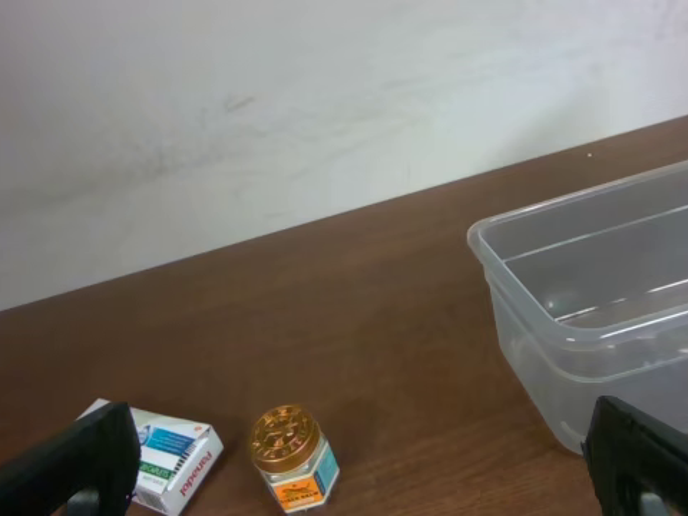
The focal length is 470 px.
**displacement to the yellow label, fingertip origin, gripper axes**
1.5 in left, 6.4 in down and 4.2 in forward, relative to the hand.

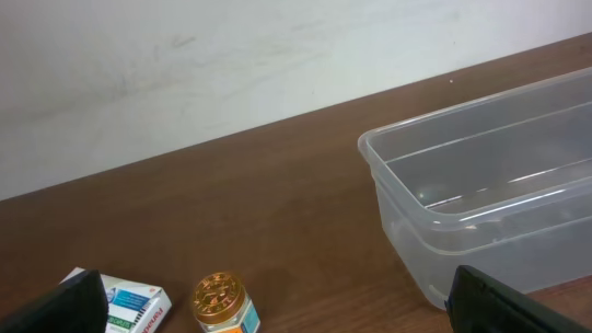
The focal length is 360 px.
**displacement to the box seen at (138, 300), fingertip origin, gripper axes**
4.8 in left, 6.6 in down and 5.8 in forward, relative to the hand.

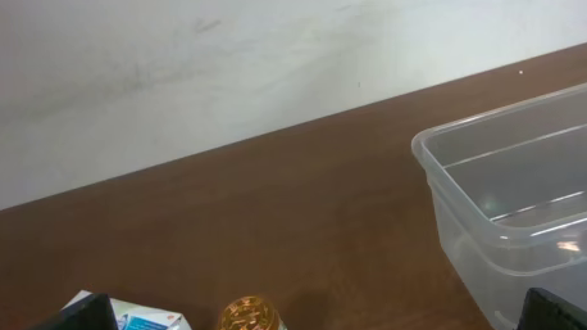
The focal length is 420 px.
**displacement to the box seen at (154, 329), fingertip origin, gripper axes**
4.8 in left, 6.6 in down and 5.8 in forward, relative to the hand.

